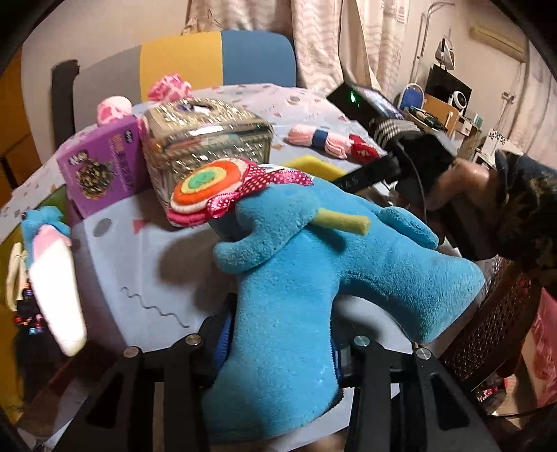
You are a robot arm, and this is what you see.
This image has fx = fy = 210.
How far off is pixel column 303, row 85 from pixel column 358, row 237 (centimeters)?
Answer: 114.3 cm
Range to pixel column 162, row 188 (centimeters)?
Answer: 16.9 cm
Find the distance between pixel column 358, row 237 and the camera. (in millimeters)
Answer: 95 mm
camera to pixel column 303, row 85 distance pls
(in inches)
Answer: 34.9 in
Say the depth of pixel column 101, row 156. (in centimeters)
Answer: 18.0 cm
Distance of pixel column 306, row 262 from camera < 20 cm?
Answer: yes
